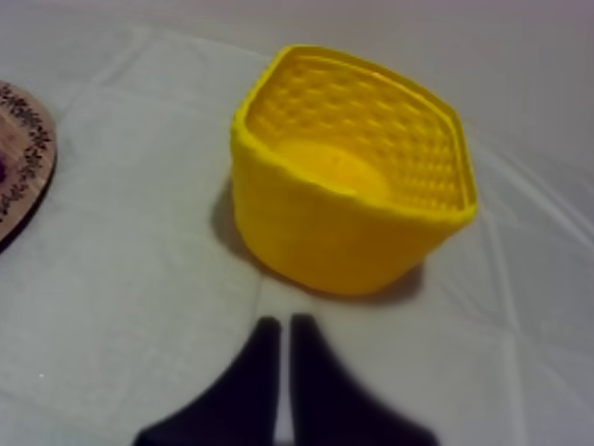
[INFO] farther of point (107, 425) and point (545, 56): point (545, 56)
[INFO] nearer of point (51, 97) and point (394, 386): point (394, 386)
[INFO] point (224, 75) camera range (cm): 54
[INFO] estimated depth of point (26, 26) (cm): 52
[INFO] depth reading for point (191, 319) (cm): 30
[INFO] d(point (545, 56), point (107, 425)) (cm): 68
